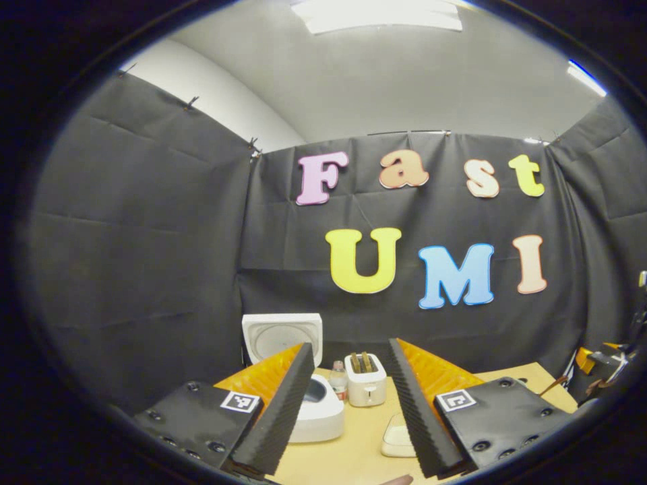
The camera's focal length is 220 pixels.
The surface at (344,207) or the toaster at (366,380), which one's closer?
The toaster at (366,380).
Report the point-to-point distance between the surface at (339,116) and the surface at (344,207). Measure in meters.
2.484 meters.
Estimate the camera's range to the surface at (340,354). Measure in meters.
0.974 meters.
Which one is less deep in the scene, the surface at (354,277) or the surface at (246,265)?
The surface at (354,277).
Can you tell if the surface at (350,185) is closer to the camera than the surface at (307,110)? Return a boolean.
True
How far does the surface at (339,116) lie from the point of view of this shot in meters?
2.690 meters.
